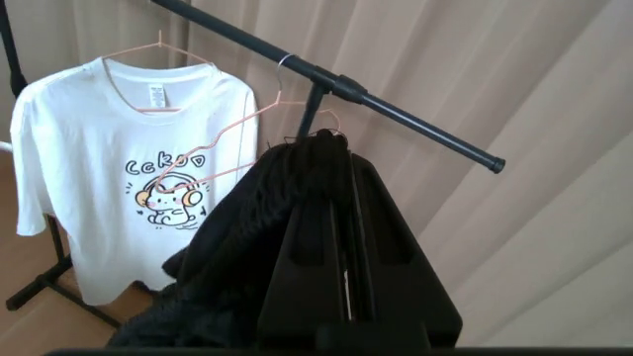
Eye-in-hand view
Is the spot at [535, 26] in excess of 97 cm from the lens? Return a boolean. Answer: False
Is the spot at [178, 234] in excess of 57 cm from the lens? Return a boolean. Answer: True
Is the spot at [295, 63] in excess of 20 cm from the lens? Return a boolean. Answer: True
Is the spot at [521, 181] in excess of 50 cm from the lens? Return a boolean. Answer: True
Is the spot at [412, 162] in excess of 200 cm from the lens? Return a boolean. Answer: False
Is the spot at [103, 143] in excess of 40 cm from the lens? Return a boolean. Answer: True
